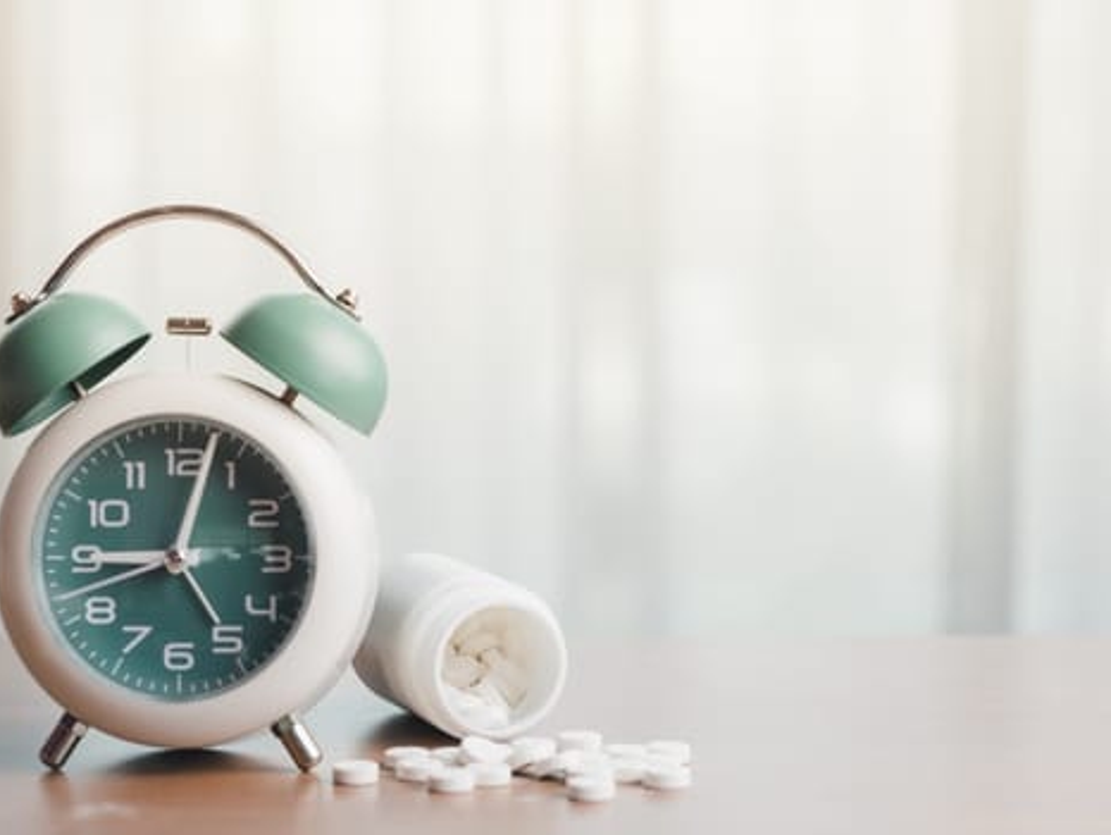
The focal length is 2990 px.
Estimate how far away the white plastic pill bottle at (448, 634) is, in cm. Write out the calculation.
Opposite edges: (372, 615), (561, 692)
True span ≈ 5.8 cm
Span in the image = √((561 - 372)² + (692 - 615)²) = 204 px
Distance from the camera = focal length × true span / span in the image = 2990 × 5.8 / 204 = 85.0 cm
